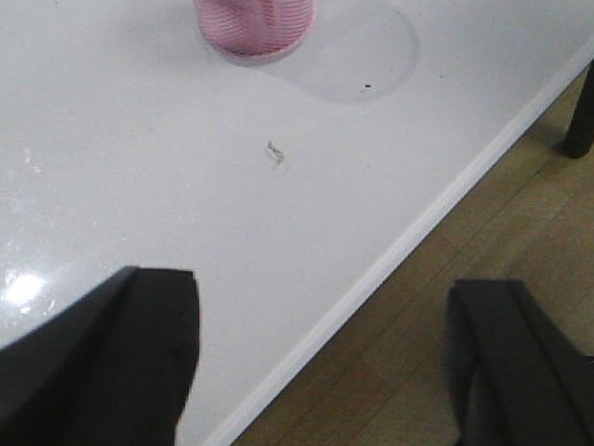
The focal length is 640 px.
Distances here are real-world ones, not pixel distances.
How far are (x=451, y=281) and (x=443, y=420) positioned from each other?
226 mm

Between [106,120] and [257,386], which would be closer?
[257,386]

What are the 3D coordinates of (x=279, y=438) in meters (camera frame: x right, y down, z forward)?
(-0.026, 0.329, 1.019)

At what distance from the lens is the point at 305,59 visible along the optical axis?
0.413 meters

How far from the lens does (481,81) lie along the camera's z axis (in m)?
0.394

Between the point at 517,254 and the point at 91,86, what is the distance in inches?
34.25

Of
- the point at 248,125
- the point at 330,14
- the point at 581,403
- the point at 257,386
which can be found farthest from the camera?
the point at 330,14

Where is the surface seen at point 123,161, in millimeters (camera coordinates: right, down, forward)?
(-106, -38, 394)

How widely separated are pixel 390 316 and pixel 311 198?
0.740 metres

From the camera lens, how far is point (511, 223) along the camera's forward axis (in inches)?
44.36

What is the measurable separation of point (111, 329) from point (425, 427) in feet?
3.190

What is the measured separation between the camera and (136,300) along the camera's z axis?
10.6cm

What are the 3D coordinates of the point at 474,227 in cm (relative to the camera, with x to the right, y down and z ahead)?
(31.7, 0.8, 112.9)

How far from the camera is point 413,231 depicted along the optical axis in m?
0.358

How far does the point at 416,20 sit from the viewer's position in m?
0.418

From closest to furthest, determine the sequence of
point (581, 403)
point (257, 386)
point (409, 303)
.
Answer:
point (581, 403) → point (257, 386) → point (409, 303)

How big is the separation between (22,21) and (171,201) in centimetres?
18.5

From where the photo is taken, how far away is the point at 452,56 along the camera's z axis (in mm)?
403

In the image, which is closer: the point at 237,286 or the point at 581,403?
the point at 581,403

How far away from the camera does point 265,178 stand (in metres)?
0.380

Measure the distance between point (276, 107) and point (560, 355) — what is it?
327 mm

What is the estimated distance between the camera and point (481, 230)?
1126 mm
